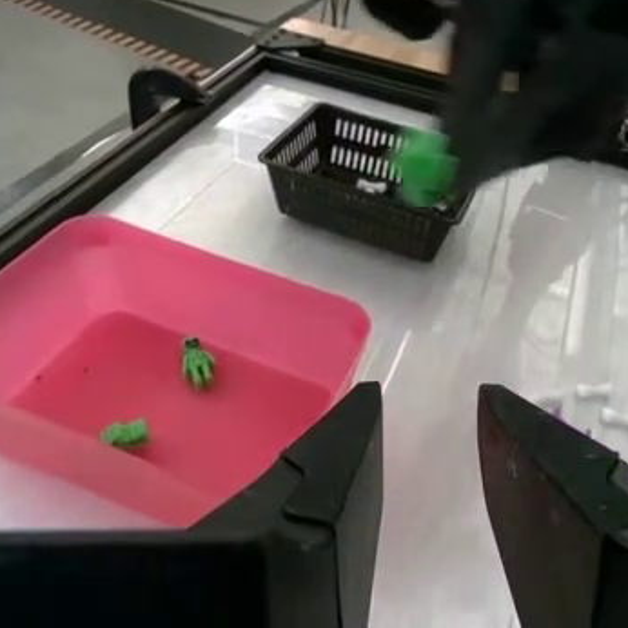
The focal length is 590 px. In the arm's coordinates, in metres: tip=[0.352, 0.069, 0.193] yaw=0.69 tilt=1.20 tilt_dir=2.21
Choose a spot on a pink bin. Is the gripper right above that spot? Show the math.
Pink bin: at (49, 356)
Going straight down, the gripper lands: below the picture
Error right in the picture ≈ -0.177 m
Error up in the picture ≈ 0.164 m
Picture right, in the arm's axes = (cos(yaw), sin(yaw)) = (cos(0.69), sin(0.69)) = (0.771, 0.637)
Picture up, in the arm's axes = (-sin(yaw), cos(yaw)) = (-0.637, 0.771)
Move = error right · picture right + error up · picture up = -0.177 · (0.771, 0.637) + 0.164 · (-0.637, 0.771) = (-0.241, 0.014) m
New position = tip + move = (0.352, 0.069) + (-0.241, 0.014) = (0.111, 0.083) m
Distance to move = √((-0.241)² + 0.014²) = 0.241 m
Lined up (within 0.02 m)? 0.241 ≥ 0.02, so no
